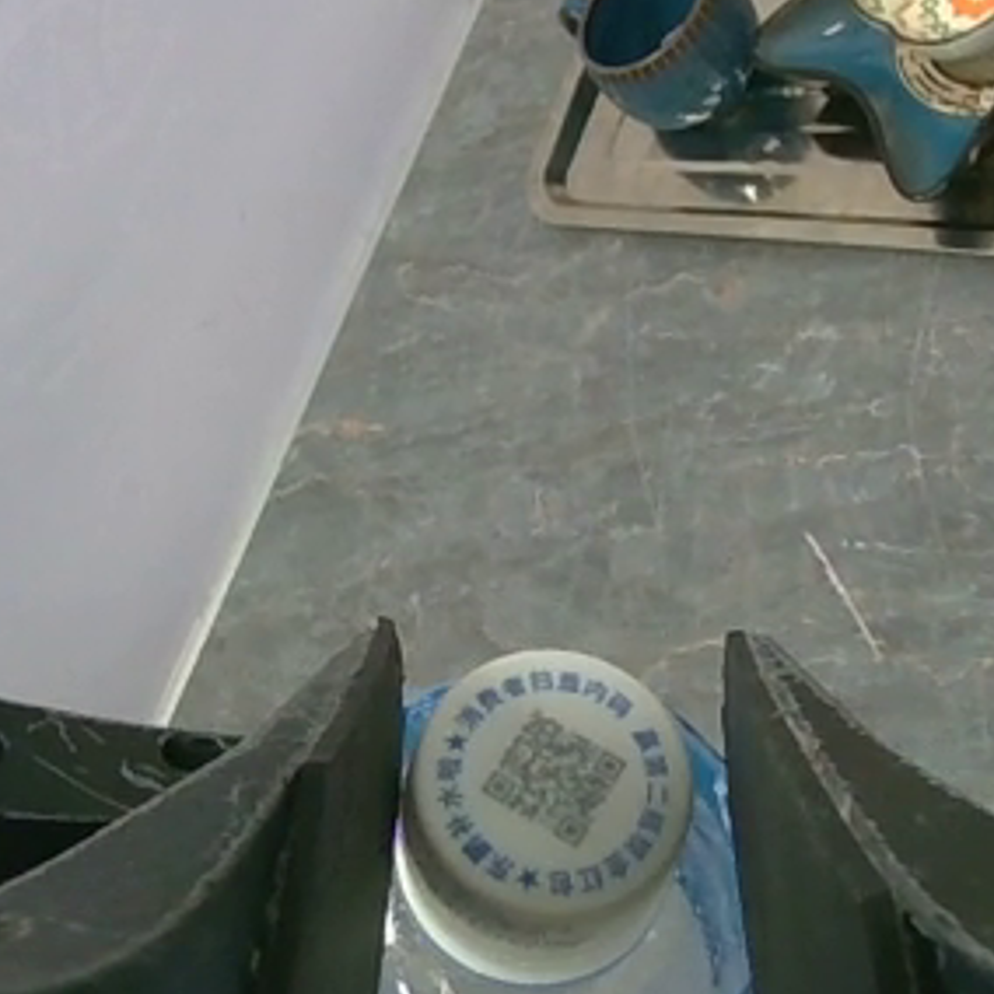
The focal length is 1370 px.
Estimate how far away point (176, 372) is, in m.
0.822
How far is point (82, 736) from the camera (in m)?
0.210
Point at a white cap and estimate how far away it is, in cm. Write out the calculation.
Location: (544, 803)
Edge pixels: (480, 971), (603, 662)
Size in the image = √((603 − 480)² + (971 − 662)²) = 333 px
Actual size ≈ 3.5 cm
Distance from the camera = focal length × actual size ÷ size in the image = 1370 × 3.5 ÷ 333 = 14.4 cm
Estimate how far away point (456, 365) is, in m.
0.751
